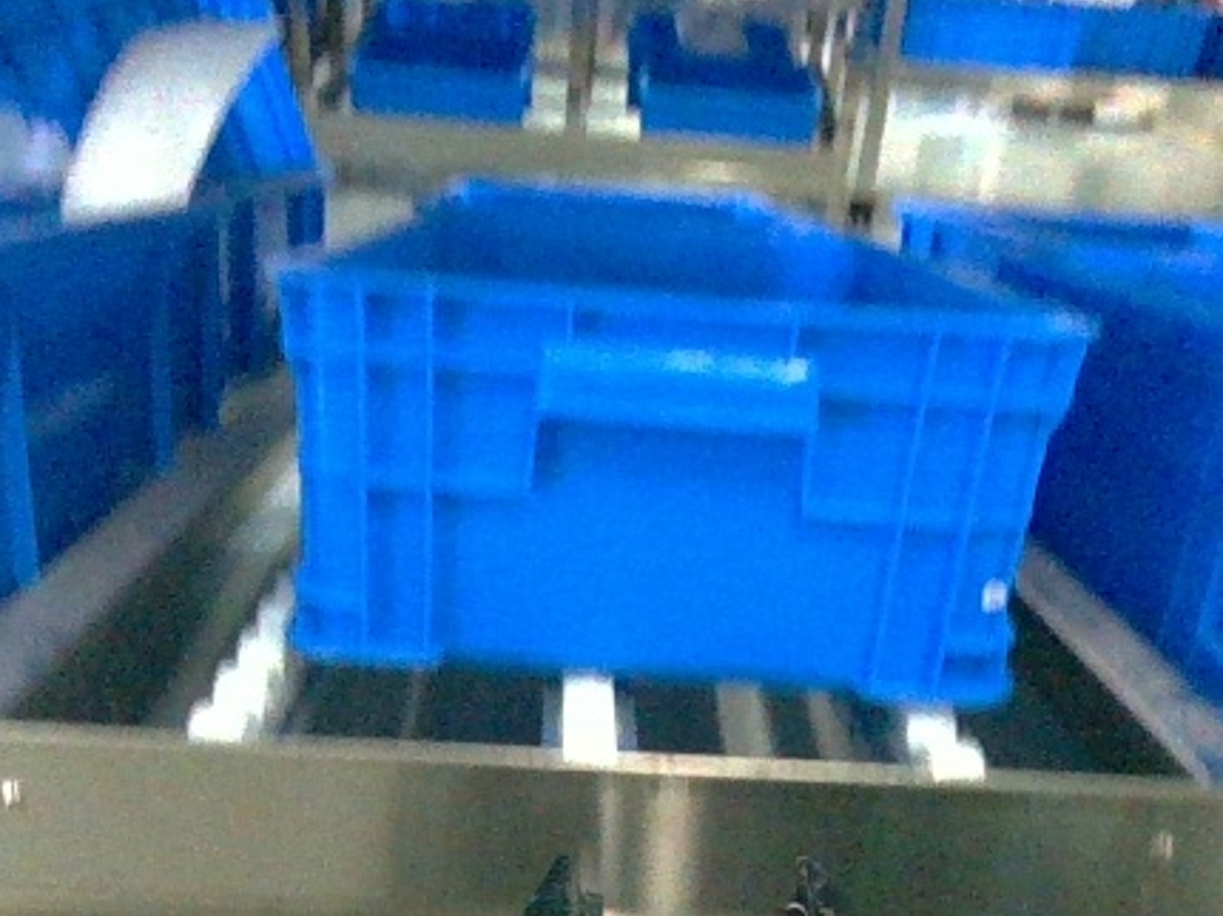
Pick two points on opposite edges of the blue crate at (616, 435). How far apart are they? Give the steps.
Physical size ≈ 29.4 cm
Endpoints: (298, 412), (1036, 466)
Apparent size = sqrt((1036 - 298)^2 + (466 - 412)^2) = 740 px
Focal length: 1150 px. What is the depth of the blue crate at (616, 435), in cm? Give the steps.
Depth = focal length * physical size / apparent size = 1150 * 29.4 / 740 = 45.7 cm
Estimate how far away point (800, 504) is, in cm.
45.5
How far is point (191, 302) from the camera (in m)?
0.72
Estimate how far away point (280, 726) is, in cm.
48.4
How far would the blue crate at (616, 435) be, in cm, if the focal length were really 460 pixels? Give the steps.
Depth = focal length * physical size / apparent size = 460 * 29.4 / 740 = 18.3 cm
